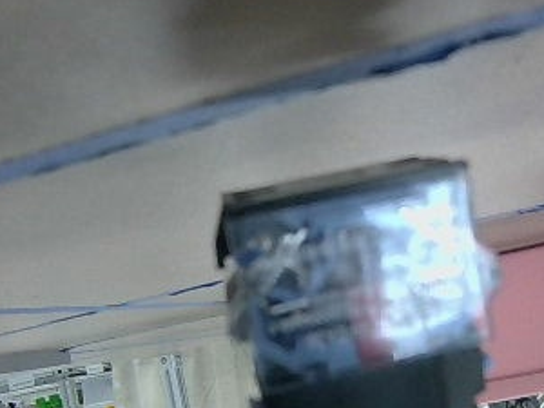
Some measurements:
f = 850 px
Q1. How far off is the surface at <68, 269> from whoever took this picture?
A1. Around 0.267 metres

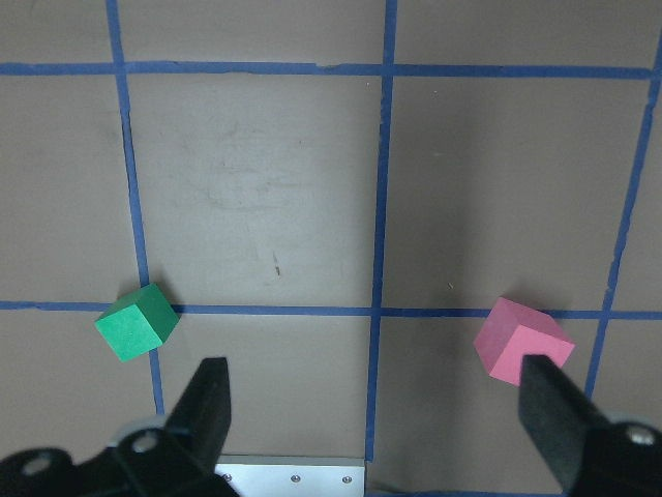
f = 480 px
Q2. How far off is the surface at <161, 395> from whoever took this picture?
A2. Around 0.540 metres

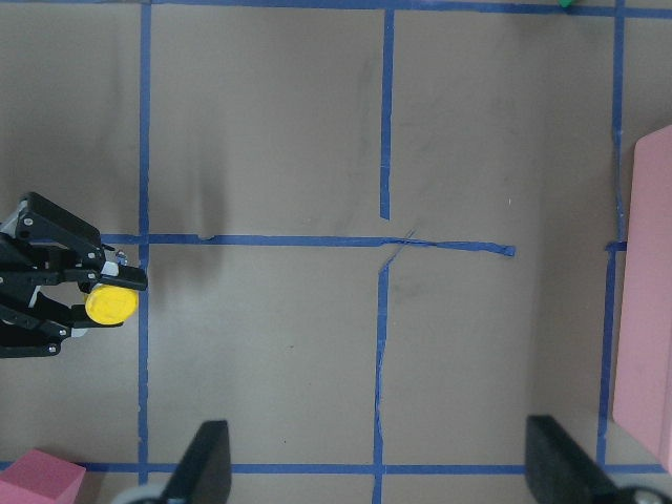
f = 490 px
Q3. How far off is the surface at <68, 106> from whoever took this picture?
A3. Around 0.475 metres

